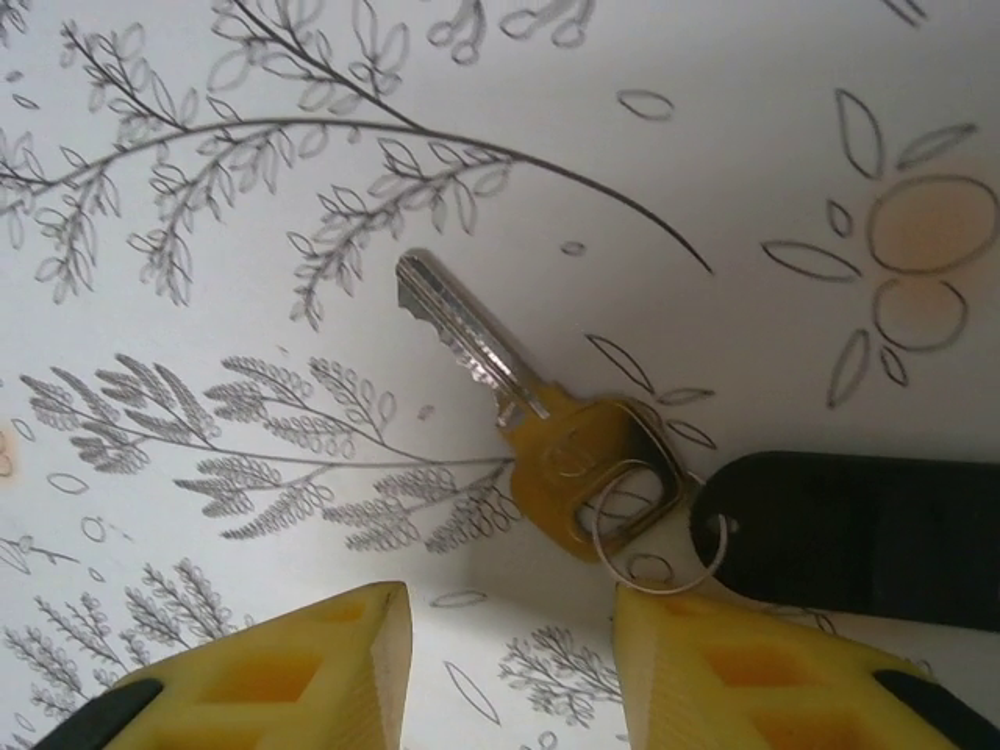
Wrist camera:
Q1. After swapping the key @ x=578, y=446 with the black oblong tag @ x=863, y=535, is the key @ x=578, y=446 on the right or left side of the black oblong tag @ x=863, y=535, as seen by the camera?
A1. right

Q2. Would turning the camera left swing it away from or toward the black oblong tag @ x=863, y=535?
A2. away from

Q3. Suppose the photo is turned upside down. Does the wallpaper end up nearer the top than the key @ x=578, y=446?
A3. no

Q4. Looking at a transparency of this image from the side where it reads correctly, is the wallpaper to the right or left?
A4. right

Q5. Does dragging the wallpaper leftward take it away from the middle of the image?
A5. no

